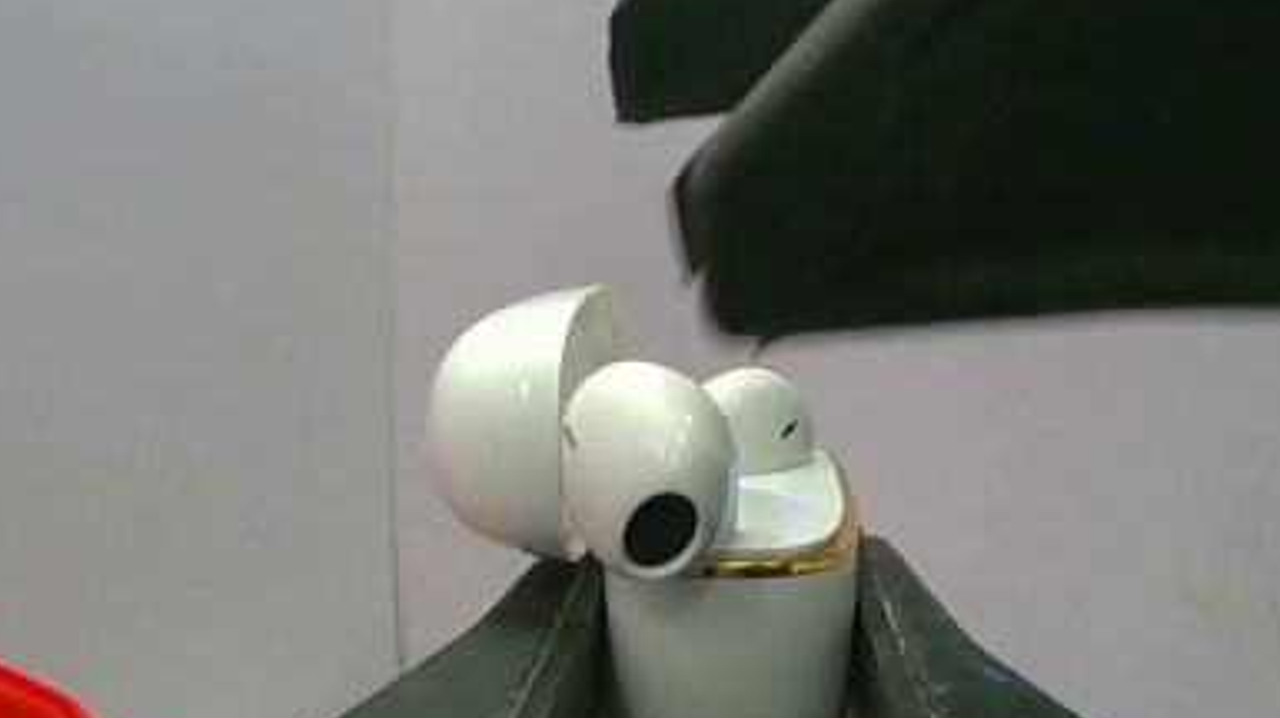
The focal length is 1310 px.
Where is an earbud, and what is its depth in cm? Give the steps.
Pixel: (649, 440)
Opposite edges: (649, 363), (649, 580)
Apparent span = 580 − 363 = 217 px
Real span ≈ 1.8 cm
Distance = focal length × real span ÷ apparent span = 1310 × 1.8 ÷ 217 = 10.9 cm
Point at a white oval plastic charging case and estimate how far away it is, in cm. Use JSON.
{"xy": [729, 653], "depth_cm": 10.8}
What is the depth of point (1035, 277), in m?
0.083
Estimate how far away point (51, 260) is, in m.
0.666
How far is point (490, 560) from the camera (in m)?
0.914
